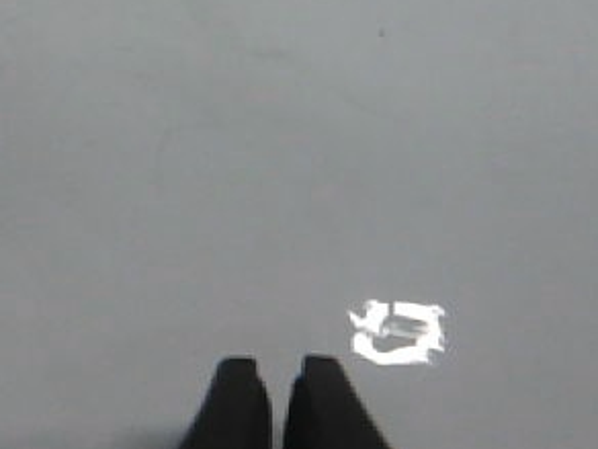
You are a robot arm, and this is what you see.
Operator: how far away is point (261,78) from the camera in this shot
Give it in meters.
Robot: It's 0.144 m away.
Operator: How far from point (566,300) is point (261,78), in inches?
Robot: My estimate is 2.1 in.
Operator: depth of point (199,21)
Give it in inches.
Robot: Somewhere near 5.6 in.
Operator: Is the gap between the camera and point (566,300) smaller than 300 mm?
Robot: yes
